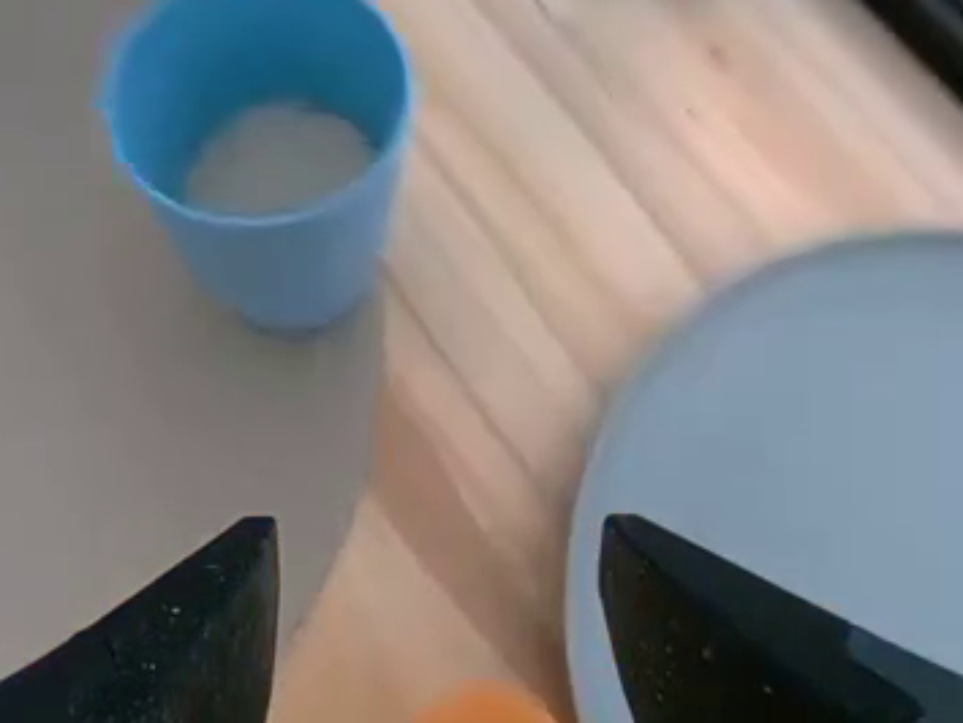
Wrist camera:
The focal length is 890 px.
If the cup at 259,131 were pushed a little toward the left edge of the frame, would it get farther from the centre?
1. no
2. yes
2
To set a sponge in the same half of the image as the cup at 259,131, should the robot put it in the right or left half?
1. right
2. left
2
